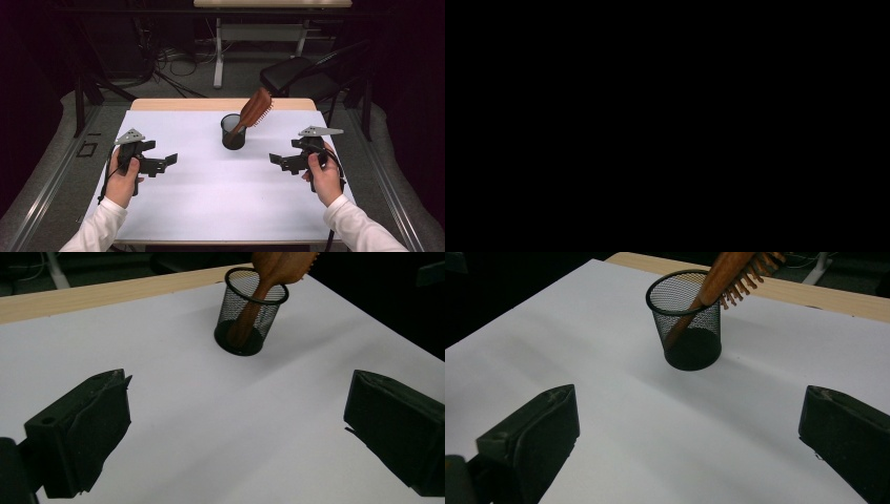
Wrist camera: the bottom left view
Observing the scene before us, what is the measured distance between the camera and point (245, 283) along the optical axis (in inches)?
13.51

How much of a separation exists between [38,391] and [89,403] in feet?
0.80

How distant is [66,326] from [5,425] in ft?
0.51

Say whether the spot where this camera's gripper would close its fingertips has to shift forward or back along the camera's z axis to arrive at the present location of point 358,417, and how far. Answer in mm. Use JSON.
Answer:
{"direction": "back", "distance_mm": 25}

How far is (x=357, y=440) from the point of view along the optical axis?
0.30 metres

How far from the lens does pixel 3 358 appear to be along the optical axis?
26.6cm

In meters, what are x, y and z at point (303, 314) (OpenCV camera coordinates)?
(0.170, -0.133, 0.475)

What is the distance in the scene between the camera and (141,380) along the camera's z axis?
0.29 meters

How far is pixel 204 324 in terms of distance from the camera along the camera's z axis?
385mm

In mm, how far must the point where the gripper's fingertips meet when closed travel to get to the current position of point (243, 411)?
183

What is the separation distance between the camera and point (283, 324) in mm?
433

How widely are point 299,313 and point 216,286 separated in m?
0.18

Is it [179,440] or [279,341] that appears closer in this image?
[179,440]

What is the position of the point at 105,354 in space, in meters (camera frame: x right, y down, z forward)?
(-0.155, -0.032, 0.301)

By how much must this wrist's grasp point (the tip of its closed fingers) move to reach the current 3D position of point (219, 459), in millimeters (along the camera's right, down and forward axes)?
(-13, 85, 133)

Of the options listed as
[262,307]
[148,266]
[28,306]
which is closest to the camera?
[262,307]

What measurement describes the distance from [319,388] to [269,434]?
0.13 metres

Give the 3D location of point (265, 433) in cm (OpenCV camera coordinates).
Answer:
(5.2, 6.7, 27.7)

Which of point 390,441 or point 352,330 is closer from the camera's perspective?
point 390,441

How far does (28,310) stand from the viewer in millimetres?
351

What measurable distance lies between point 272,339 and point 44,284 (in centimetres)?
155.7

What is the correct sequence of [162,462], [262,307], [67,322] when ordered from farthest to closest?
[67,322] > [262,307] > [162,462]

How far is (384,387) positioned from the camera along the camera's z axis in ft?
0.25

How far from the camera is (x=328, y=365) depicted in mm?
384

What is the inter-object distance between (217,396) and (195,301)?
0.21 m

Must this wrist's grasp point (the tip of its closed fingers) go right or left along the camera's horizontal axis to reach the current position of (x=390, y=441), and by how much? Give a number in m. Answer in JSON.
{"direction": "right", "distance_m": 0.045}

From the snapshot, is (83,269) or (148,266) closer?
(83,269)
